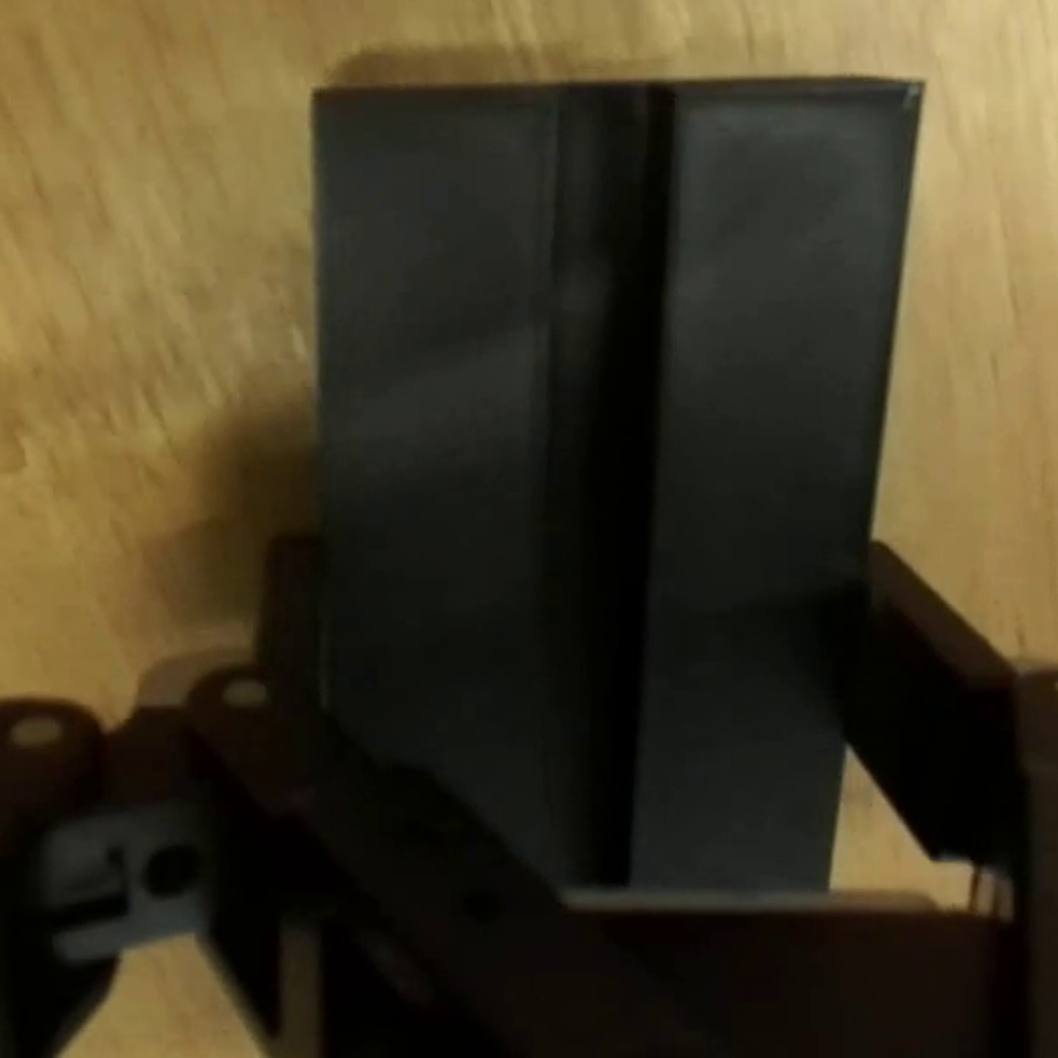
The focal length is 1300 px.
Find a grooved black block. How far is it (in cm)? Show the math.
Pixel: (613, 248)
Endpoints: (322, 474), (873, 486)
Size in pixels = √((873 − 322)² + (486 − 474)²) = 551 px
Physical size ≈ 6.2 cm
Depth = focal length × physical size / size in pixels = 1300 × 6.2 / 551 = 14.6 cm
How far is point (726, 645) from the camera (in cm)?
15.2
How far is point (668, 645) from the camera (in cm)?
15.2
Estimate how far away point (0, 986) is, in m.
0.090
